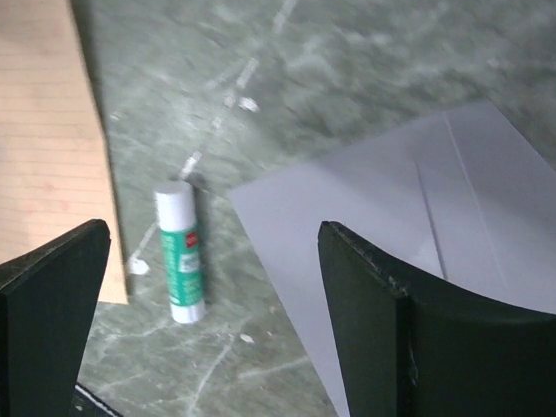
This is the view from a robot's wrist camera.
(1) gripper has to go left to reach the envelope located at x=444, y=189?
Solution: no
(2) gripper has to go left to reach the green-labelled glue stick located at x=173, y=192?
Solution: yes
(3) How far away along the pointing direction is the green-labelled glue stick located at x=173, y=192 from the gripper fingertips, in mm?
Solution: The green-labelled glue stick located at x=173, y=192 is 56 millimetres ahead.
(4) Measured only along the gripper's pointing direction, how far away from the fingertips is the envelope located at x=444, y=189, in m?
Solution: Looks like 0.040 metres.
